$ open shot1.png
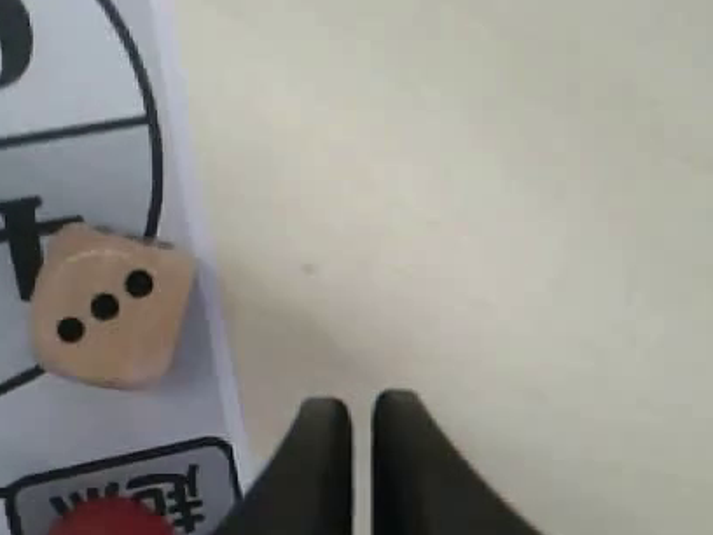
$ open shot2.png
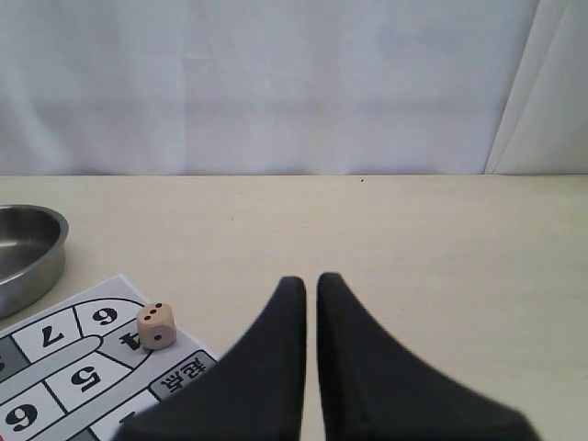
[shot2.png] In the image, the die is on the left.
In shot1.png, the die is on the left.
